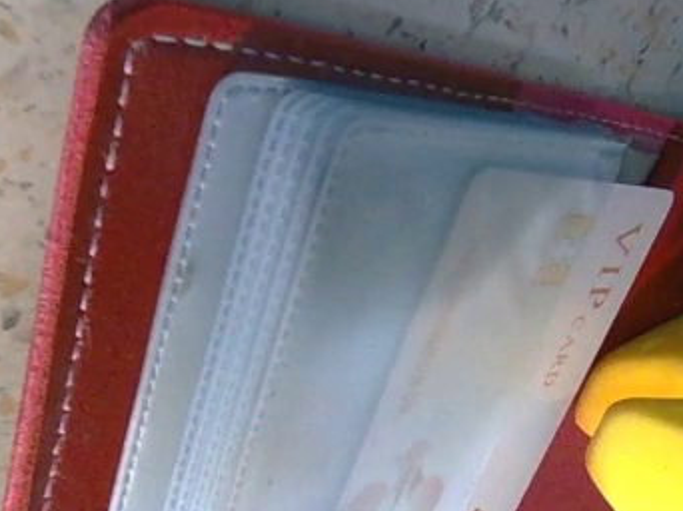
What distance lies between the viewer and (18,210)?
75 mm

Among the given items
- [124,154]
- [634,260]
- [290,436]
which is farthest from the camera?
[634,260]

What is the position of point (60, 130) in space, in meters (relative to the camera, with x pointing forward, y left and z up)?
(0.073, 0.026, 0.012)

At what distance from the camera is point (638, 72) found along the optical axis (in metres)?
0.12

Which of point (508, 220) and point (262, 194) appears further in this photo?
point (508, 220)

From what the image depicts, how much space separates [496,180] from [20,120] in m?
0.05

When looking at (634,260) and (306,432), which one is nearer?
(306,432)

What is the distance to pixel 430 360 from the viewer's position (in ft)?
0.34

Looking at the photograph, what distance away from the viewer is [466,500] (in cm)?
13.4

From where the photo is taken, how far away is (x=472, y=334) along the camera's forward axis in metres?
0.11

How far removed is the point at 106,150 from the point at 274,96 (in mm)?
17

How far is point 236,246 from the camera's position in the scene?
0.08m

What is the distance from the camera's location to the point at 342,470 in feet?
0.34

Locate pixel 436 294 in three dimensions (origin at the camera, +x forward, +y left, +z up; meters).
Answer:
(0.098, -0.012, -0.005)

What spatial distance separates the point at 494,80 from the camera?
99 mm

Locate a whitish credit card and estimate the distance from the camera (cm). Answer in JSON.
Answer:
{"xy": [524, 348], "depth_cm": 11.9}

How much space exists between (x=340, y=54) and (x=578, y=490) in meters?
0.13

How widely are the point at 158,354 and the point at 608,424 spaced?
83 millimetres
